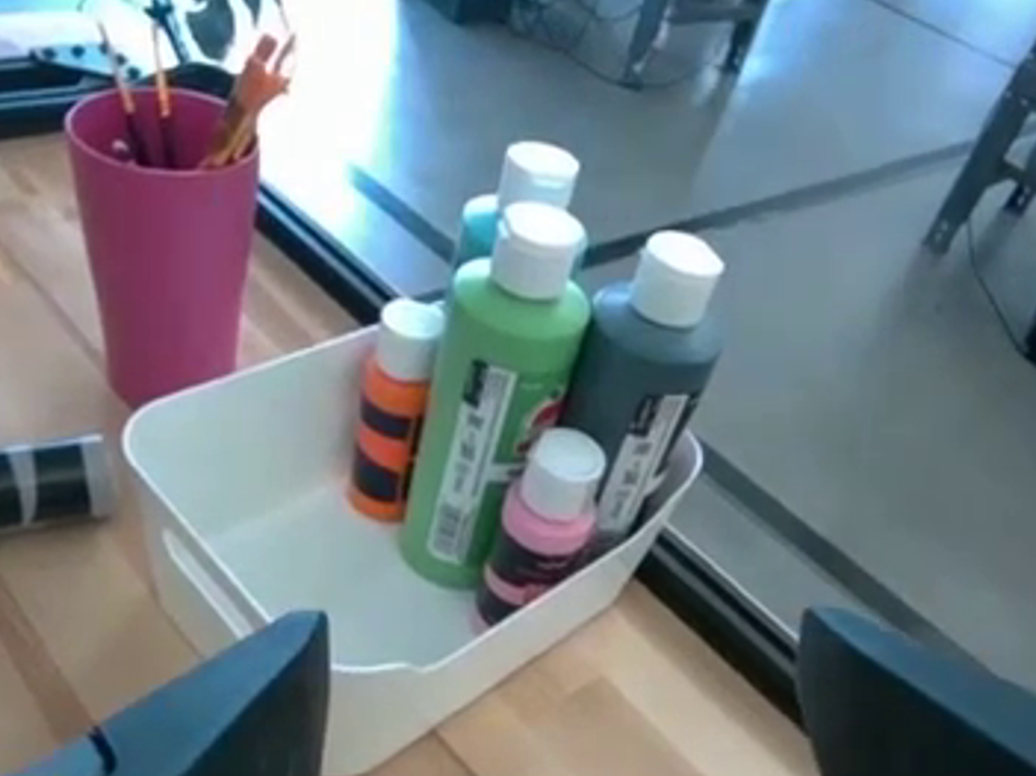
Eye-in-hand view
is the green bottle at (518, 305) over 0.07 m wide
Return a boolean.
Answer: false
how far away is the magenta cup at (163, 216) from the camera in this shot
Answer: From the viewpoint of this photo, the magenta cup at (163, 216) is 0.383 m away.
